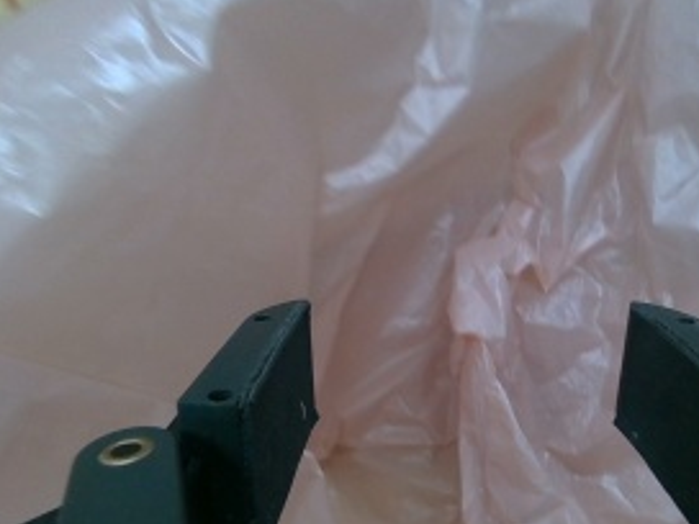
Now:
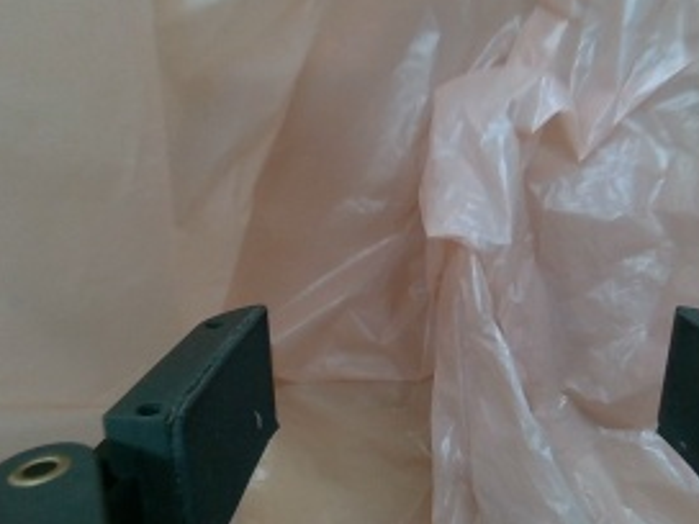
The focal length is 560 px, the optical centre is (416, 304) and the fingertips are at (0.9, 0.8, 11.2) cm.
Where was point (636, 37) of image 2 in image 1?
[573, 219]
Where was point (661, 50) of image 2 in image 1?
[590, 225]
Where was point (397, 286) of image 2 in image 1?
[428, 378]
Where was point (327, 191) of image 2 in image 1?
[382, 313]
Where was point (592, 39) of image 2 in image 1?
[548, 219]
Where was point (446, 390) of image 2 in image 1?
[467, 428]
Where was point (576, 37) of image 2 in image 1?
[539, 217]
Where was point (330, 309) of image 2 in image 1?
[381, 394]
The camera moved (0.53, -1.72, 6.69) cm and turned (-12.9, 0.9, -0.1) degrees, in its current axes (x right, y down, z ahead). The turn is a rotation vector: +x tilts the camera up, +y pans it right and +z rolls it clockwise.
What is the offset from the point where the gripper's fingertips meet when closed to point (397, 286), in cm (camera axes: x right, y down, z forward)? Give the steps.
Same point in image 1: (428, 378)
Lens distortion: small
Without the rotation = (428, 378) rotated by (12.9, -0.9, 0.1) degrees = (419, 251)
Shift in y = 251 − 286 = -35 px
Pixels from centre = 251 − 304 = -53 px
Depth = (focal length × move down − pixels from centre × move ahead) ÷ shift = (560 × (-1.72) − (-53) × 6.69) ÷ (-35) = (-963.2 − (-354.57)) ÷ (-35) = -608.63 ÷ (-35) = 17.4 cm
Right of the camera = (x − centre x) × depth ÷ focal length = (397 − 416) × 17.4 ÷ 560 = -0.6 cm
Down from the camera = (y − centre y) × depth ÷ focal length = (286 − 304) × 17.4 ÷ 560 = -0.6 cm
From the fingertips = (right, down, depth) − fingertips = (-0.6, -0.6, 17.4) − (0.9, 0.8, 11.2) = (-1.5, -1.4, 6.2) cm
If I closed now, would that point be between the fingertips? no
